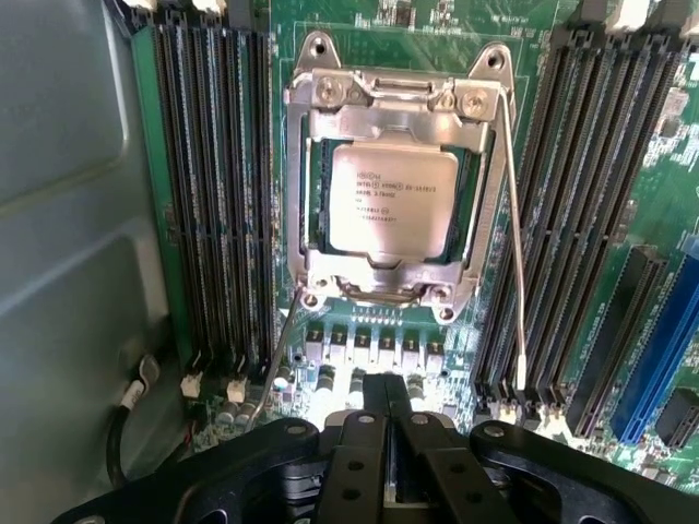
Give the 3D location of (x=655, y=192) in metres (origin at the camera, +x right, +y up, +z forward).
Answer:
(0.108, 0.026, 0.149)

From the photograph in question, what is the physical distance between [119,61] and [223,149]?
42 mm

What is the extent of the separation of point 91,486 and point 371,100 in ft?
0.55

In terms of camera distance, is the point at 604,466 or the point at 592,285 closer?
the point at 604,466

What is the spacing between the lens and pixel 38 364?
0.12 metres

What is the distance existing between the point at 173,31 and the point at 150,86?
2.1cm

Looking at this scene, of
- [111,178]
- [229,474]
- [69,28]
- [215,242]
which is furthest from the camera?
[215,242]

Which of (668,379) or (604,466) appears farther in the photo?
(668,379)

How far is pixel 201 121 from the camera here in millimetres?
149

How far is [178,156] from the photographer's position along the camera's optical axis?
0.15 m

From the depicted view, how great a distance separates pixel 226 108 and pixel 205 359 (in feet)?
0.36

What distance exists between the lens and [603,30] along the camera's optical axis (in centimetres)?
11.7

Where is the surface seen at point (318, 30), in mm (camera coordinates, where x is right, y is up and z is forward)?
(-10, 75, 136)

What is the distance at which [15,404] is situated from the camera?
11.7 cm

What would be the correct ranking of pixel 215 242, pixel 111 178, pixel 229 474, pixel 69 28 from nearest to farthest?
1. pixel 229 474
2. pixel 69 28
3. pixel 111 178
4. pixel 215 242

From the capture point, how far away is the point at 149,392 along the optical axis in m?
0.18

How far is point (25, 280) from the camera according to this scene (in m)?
0.11

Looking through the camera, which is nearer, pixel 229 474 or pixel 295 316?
pixel 229 474

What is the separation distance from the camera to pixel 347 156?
14.5 cm

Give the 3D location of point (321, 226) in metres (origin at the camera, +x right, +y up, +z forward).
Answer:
(-0.010, 0.015, 0.162)

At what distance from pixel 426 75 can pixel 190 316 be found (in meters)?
0.14

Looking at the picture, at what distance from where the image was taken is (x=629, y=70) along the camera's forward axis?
129 mm

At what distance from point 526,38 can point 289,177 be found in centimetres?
8.9
